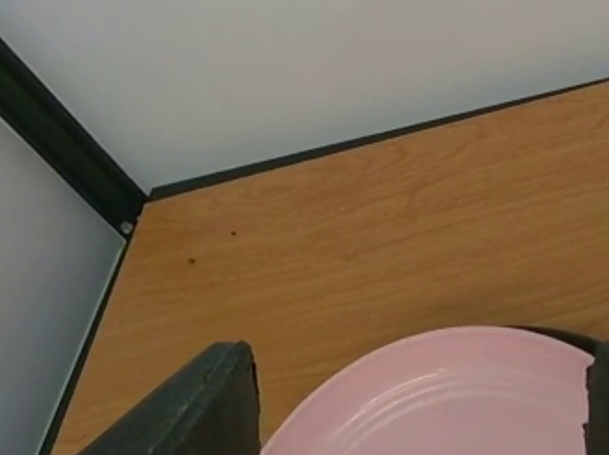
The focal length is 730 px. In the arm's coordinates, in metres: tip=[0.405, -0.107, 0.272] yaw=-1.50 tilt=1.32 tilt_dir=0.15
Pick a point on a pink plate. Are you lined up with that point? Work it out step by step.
Pink plate: pixel (437, 454)
Where the gripper would land if lowered straight down: below the image
Gap right in the image ≈ -0.062 m
Gap up in the image ≈ 0.096 m
Image right, in the arm's axes = (cos(yaw), sin(yaw)) = (cos(-1.50), sin(-1.50)) = (0.071, -0.997)
Image up, in the arm's axes = (-sin(yaw), cos(yaw)) = (0.997, 0.071)
Move = gap right × image right + gap up × image up = -0.062 × (0.071, -0.997) + 0.096 × (0.997, 0.071) = (0.091, 0.069) m
New position = tip + move = (0.405, -0.107) + (0.091, 0.069) = (0.496, -0.038) m
Length of the move = √(0.091² + 0.069²) = 0.114 m
Lined up (within 0.02 m)? 0.114 ≥ 0.02, so no
